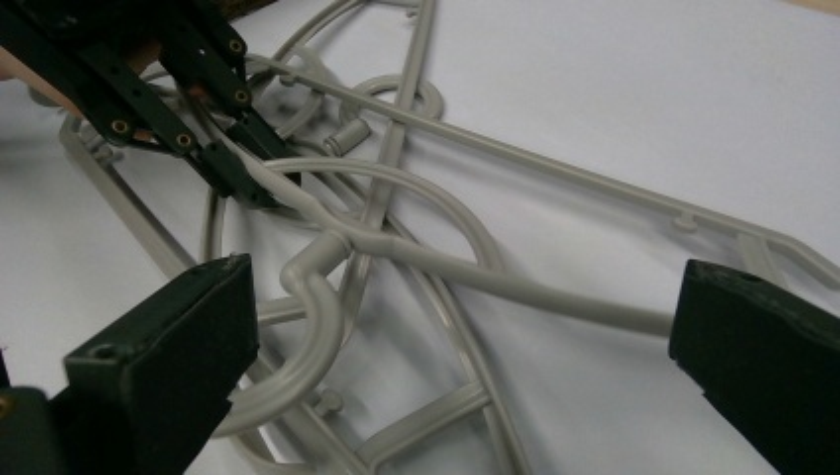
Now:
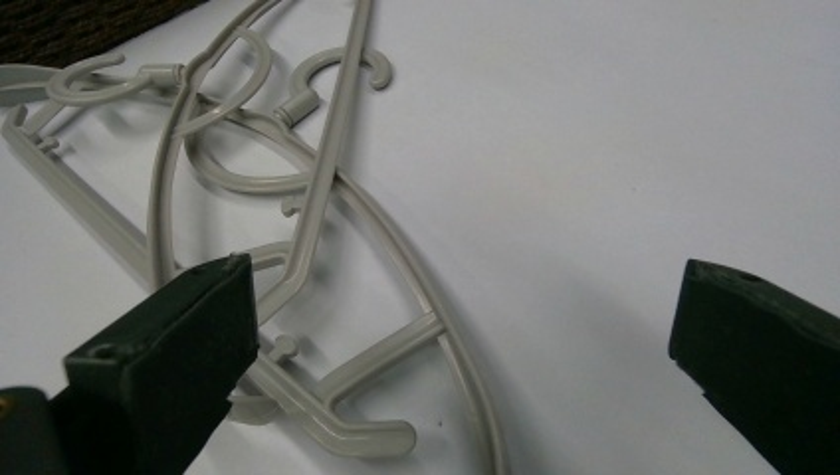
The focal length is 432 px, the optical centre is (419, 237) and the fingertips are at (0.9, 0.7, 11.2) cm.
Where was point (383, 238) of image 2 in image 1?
[432, 293]
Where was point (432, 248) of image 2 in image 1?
[481, 309]
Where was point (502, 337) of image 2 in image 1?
[546, 413]
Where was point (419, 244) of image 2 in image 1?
[467, 303]
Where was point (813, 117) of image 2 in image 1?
out of view
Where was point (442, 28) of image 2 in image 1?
[496, 62]
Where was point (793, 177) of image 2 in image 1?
out of view
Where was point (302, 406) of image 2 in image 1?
[346, 468]
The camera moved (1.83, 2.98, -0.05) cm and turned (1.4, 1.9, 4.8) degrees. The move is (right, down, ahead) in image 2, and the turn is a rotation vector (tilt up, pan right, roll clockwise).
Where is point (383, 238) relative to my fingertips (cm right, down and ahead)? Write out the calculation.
Same point in image 1: (432, 293)
Lens distortion: small
With the camera's turn undone = (432, 293) rotated by (-1.4, -1.9, -4.8) degrees = (423, 303)
Disparity in y = 303 − 238 = 65 px
Pixels from centre = 303 − 237 = 66 px
Depth = (focal length × move down − pixels from centre × move ahead) ÷ disparity = (432 × 2.98 − 66 × (-0.05)) ÷ 65 = (1287.36 − (-3.3)) ÷ 65 = 1290.66 ÷ 65 = 19.9 cm
Right of the camera = (x − centre x) × depth ÷ focal length = (383 − 419) × 19.9 ÷ 432 = -1.7 cm
Down from the camera = (y − centre y) × depth ÷ focal length = (238 − 237) × 19.9 ÷ 432 = 0.0 cm
Offset = (right, down, depth) − fingertips = (-1.7, 0.0, 19.9) − (0.9, 0.7, 11.2) = (-2.6, -0.7, 8.7) cm
Between the fingers? no
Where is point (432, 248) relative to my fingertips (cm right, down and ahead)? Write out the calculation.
Same point in image 1: (481, 309)
Lens distortion: small
With the camera's turn undone = (481, 309) rotated by (-1.4, -1.9, -4.8) degrees = (473, 315)
Disparity in y = 315 − 248 = 67 px
Pixels from centre = 315 − 237 = 78 px
Depth = (focal length × move down − pixels from centre × move ahead) ÷ disparity = (432 × 2.98 − 78 × (-0.05)) ÷ 67 = (1287.36 − (-3.9)) ÷ 67 = 1291.26 ÷ 67 = 19.3 cm
Right of the camera = (x − centre x) × depth ÷ focal length = (432 − 419) × 19.3 ÷ 432 = 0.6 cm
Down from the camera = (y − centre y) × depth ÷ focal length = (248 − 237) × 19.3 ÷ 432 = 0.5 cm
Offset = (right, down, depth) − fingertips = (0.6, 0.5, 19.3) − (0.9, 0.7, 11.2) = (-0.3, -0.2, 8.1) cm
Between the fingers? no
